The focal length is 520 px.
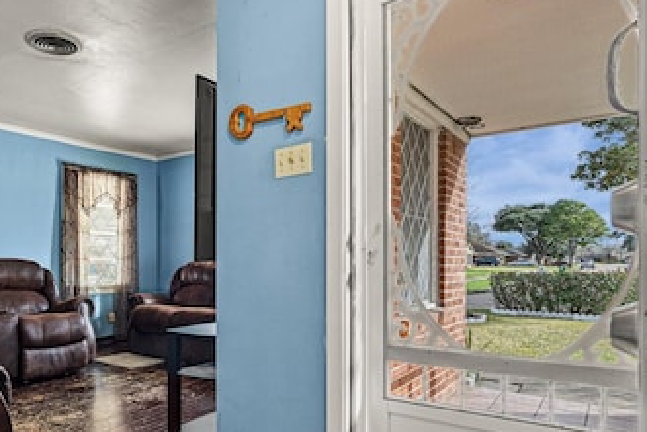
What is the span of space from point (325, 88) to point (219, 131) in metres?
0.52

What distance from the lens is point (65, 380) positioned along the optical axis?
159 inches

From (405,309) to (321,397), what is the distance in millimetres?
433

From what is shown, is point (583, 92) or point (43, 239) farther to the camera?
point (43, 239)

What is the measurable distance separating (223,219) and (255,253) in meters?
0.22

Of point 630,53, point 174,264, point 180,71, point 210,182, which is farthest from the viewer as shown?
point 174,264

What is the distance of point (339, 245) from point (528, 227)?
570mm

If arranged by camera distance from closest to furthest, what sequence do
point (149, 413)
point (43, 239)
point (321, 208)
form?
1. point (321, 208)
2. point (149, 413)
3. point (43, 239)

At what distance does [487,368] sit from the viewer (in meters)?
1.72

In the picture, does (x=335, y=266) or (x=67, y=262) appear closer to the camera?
(x=335, y=266)

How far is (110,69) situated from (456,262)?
9.99ft

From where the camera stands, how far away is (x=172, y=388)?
9.04 feet

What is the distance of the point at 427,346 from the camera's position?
1.81 metres

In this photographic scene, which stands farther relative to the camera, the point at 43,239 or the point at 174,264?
the point at 174,264

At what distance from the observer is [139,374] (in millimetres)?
4294

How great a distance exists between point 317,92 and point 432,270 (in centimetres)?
75

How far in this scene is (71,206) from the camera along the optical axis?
220 inches

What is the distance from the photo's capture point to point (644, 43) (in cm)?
77

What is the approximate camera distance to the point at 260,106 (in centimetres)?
208

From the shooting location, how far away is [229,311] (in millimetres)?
2123

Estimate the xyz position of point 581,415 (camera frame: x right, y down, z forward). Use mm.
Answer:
(693, 561, 1592)

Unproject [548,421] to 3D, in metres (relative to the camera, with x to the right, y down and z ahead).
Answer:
(0.62, 0.59, 1.62)

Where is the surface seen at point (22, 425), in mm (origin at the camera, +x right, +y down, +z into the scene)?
(-1854, 1292, 2859)
